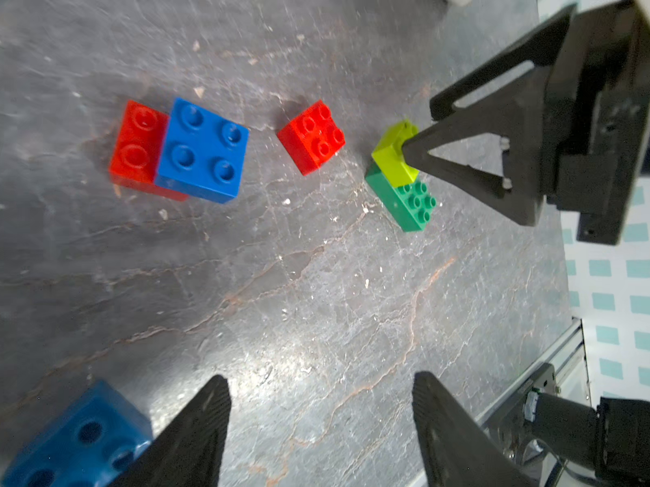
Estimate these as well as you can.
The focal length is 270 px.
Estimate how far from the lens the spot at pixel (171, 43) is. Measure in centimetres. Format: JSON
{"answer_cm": 14.1}

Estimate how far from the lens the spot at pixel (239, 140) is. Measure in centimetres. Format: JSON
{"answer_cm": 11.7}

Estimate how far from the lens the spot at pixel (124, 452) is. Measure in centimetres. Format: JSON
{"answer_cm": 10.6}

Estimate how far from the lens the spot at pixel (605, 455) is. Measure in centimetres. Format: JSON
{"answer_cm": 29.4}

